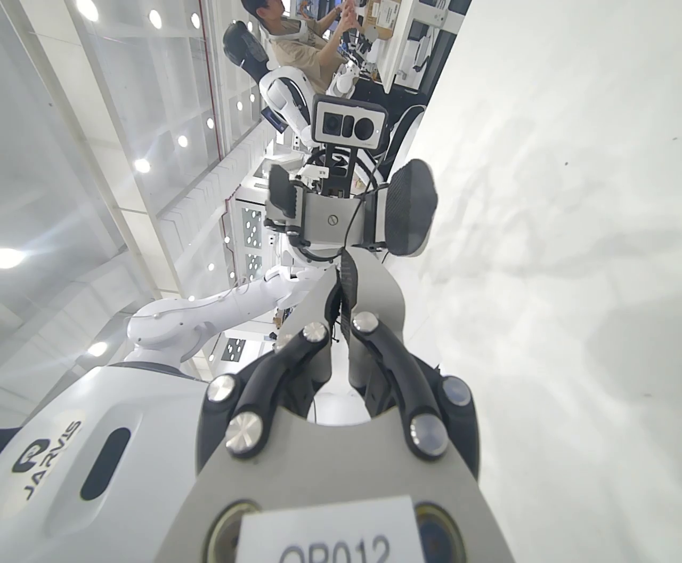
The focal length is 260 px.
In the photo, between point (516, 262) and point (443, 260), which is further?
point (443, 260)

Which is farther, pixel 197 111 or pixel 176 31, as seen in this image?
pixel 197 111

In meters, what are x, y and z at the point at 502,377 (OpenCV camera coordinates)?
(0.120, 0.084, 0.184)

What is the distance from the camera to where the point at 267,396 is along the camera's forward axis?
66 millimetres

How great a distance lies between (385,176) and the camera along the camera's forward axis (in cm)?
177.5

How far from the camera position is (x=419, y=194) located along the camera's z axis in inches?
4.62

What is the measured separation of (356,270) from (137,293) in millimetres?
5892

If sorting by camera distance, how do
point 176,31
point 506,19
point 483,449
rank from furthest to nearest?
point 176,31
point 506,19
point 483,449

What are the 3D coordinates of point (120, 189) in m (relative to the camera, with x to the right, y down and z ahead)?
(-3.344, -1.162, 3.487)

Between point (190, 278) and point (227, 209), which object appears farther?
point (227, 209)

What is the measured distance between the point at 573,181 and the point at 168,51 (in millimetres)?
5605

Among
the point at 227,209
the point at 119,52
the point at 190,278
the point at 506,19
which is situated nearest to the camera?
the point at 506,19

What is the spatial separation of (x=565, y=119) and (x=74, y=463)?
1.934 feet

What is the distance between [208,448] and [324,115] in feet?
0.755

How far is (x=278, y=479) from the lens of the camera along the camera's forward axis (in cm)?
5.3

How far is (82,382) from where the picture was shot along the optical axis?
36.1cm

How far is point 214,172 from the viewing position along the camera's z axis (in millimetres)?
4905

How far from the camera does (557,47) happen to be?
0.190m

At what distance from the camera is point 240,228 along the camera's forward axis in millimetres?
5803

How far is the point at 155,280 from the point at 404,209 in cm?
558.6

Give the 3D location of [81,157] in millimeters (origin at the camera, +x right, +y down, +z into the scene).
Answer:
(-3523, -1473, 3116)

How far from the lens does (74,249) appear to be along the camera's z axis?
3.410 m

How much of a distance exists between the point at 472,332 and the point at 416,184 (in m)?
0.167
